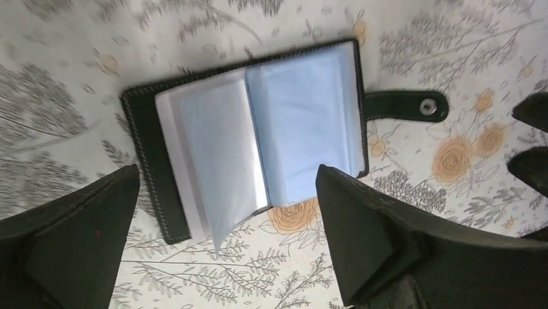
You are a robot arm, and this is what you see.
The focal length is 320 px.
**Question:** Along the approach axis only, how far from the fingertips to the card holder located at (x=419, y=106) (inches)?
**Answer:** 2.5 in.

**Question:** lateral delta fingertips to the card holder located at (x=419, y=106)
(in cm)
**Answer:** Right by 12.1 cm.

